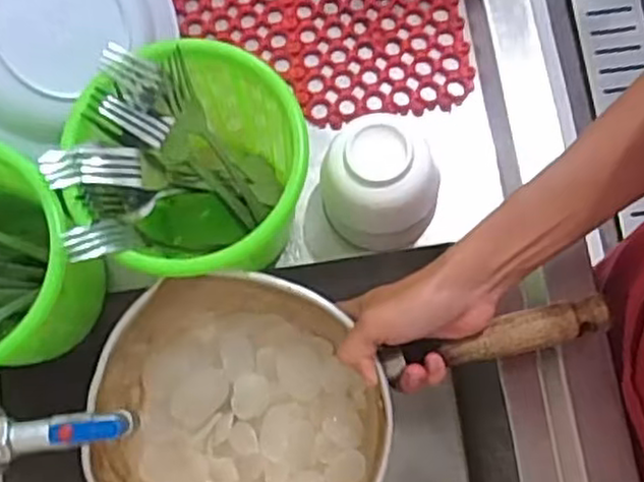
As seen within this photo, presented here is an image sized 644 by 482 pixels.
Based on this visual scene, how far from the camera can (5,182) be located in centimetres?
53.1

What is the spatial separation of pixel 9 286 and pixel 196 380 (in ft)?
0.521

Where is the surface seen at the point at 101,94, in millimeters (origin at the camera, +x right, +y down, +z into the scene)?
(-145, -97, 487)

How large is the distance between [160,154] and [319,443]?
233 mm

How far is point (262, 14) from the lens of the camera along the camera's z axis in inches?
25.59

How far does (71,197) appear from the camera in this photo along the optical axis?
472mm

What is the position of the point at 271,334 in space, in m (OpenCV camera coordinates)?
(-0.037, 0.068, 0.529)

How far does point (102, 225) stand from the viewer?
46.6cm

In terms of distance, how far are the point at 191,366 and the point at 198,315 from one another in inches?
1.47

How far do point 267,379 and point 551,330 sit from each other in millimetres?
203

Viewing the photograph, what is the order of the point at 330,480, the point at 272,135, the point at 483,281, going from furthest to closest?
1. the point at 272,135
2. the point at 330,480
3. the point at 483,281

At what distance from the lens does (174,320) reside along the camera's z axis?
1.748ft

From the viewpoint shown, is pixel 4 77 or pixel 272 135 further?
pixel 272 135

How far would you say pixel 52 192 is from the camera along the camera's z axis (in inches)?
18.57

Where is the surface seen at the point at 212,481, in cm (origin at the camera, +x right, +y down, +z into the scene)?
(-7.9, 17.4, 52.1)

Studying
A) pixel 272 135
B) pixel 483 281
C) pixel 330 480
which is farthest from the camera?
pixel 272 135

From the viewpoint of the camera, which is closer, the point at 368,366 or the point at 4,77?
the point at 368,366

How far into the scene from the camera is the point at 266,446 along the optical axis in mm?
509

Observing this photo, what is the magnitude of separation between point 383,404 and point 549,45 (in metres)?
1.188

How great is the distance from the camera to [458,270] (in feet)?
1.463

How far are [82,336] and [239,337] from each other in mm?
145

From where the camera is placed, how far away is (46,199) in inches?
18.57

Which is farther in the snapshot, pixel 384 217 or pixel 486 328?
pixel 384 217
